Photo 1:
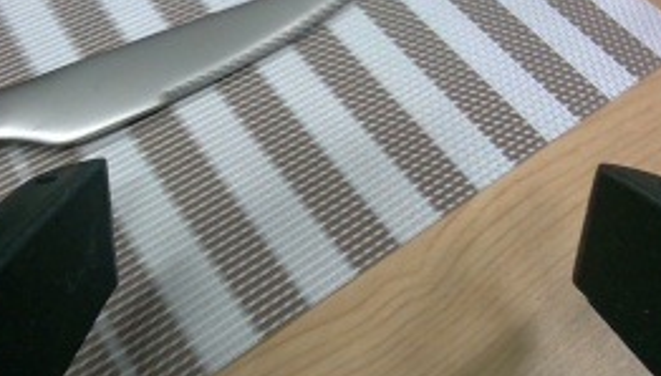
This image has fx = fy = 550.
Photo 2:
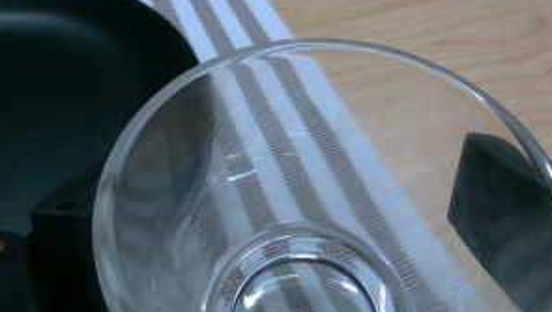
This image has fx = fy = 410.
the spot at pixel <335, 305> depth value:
0.130m
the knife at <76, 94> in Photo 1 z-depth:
0.118m
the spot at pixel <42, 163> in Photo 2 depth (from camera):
0.169m
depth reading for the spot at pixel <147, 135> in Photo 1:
0.121m
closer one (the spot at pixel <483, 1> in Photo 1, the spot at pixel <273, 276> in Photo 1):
The spot at pixel <273, 276> in Photo 1
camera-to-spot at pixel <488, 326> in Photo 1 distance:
0.109m
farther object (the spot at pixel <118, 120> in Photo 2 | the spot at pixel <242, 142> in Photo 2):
The spot at pixel <118, 120> in Photo 2
